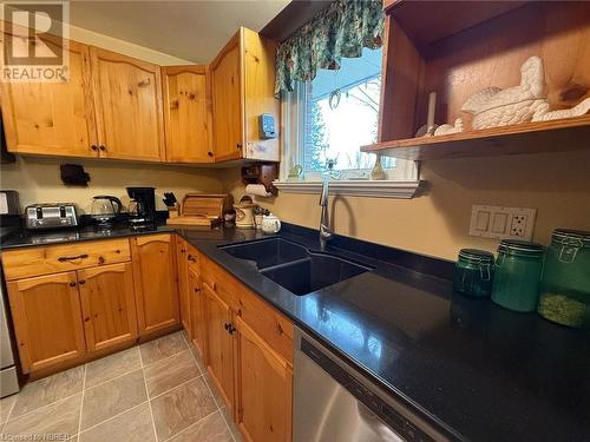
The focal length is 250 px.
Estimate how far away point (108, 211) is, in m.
1.887
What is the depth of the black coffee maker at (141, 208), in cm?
190.1
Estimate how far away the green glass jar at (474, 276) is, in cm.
76.7
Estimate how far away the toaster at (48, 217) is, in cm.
161.3
